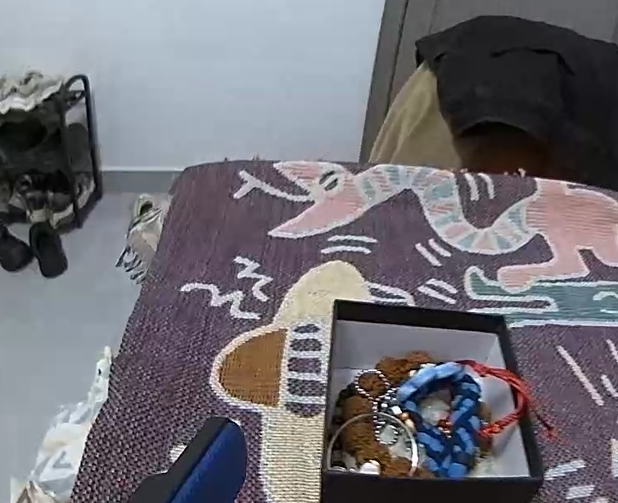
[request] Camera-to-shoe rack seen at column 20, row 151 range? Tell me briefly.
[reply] I'd say 155.7 cm.
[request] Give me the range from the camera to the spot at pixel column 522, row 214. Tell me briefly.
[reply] 47.4 cm, roughly.
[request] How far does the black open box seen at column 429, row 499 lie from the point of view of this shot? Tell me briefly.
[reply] Looks like 20.5 cm.
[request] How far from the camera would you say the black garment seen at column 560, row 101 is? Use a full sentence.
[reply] The black garment seen at column 560, row 101 sits about 63.6 cm away.
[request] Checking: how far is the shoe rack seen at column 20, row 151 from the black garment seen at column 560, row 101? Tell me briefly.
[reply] Best guess: 168.0 cm.
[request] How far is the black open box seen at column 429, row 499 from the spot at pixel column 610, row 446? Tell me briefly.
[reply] Around 15.3 cm.
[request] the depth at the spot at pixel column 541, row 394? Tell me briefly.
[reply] 30.5 cm from the camera.
